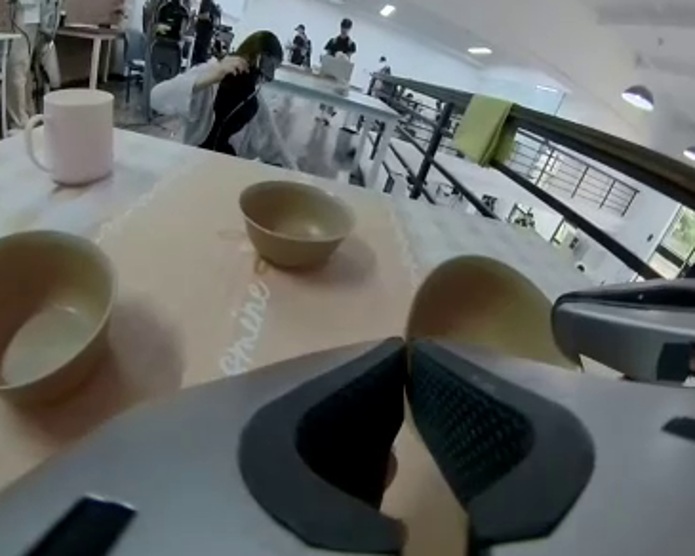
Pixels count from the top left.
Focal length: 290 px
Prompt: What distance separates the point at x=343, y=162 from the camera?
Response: Roughly 110.1 inches from the viewpoint.

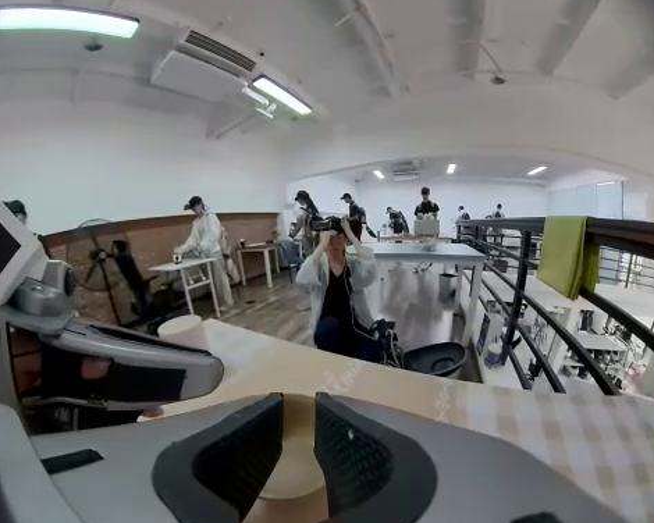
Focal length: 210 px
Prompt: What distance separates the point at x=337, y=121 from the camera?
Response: Roughly 154.0 inches from the viewpoint.

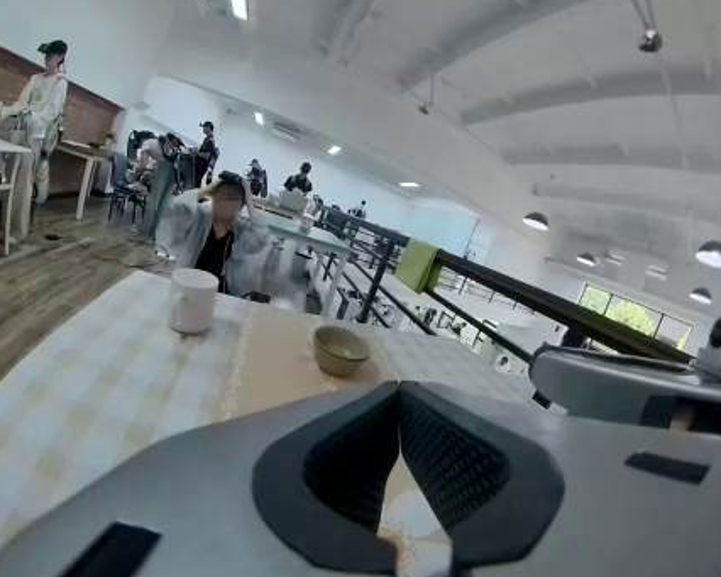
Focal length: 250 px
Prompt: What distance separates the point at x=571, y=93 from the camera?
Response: Roughly 81.6 inches from the viewpoint.

